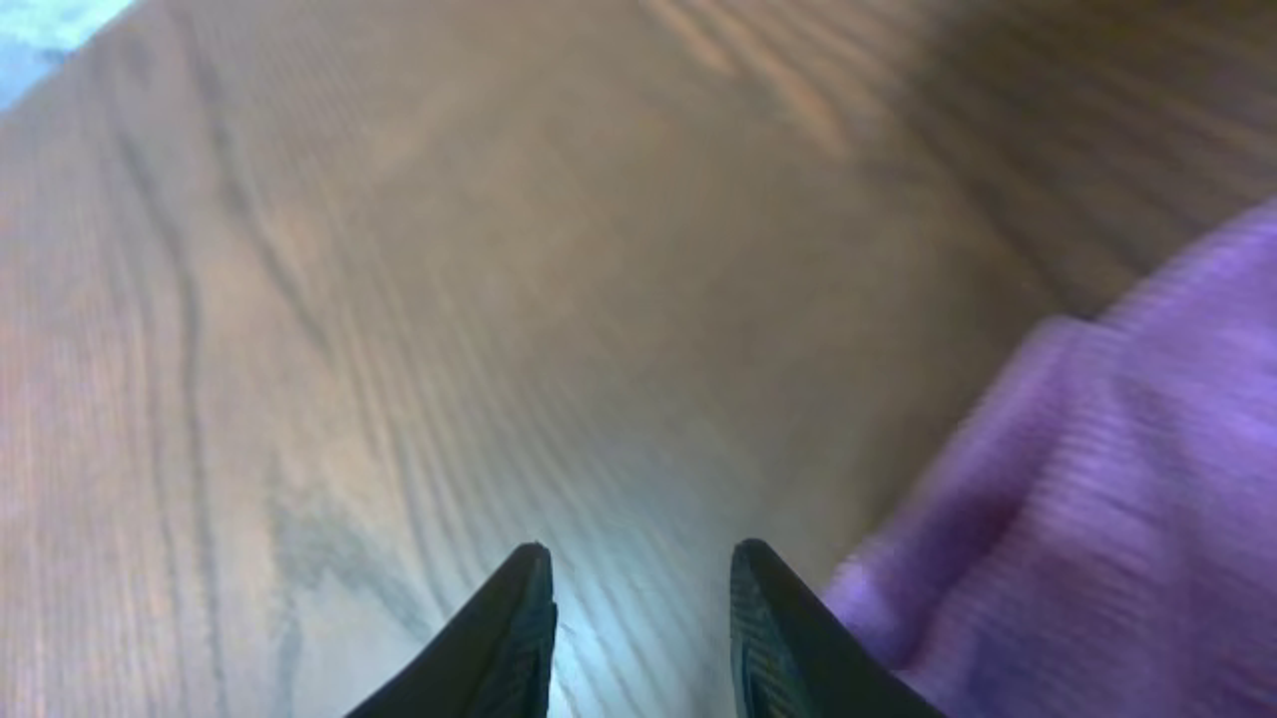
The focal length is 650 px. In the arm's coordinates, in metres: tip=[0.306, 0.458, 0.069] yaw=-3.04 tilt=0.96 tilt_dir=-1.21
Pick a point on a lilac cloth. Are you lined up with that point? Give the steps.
Lilac cloth: pixel (1058, 591)
Where the gripper would land, going straight down: (739, 634)
Error right in the image ≈ 0.069 m
Error up in the image ≈ 0.006 m
Image right, in the arm's axes = (cos(yaw), sin(yaw)) = (cos(-3.04), sin(-3.04)) = (-0.995, -0.101)
Image up, in the arm's axes = (-sin(yaw), cos(yaw)) = (0.101, -0.995)
Move = error right × image right + error up × image up = 0.069 × (-0.995, -0.101) + 0.006 × (0.101, -0.995) = (-0.068, -0.013) m
New position = tip + move = (0.306, 0.458) + (-0.068, -0.013) = (0.238, 0.445) m
Distance to move = √((-0.068)² + (-0.013)²) = 0.069 m
Lined up (within 0.02 m)? 0.069 ≥ 0.02, so no
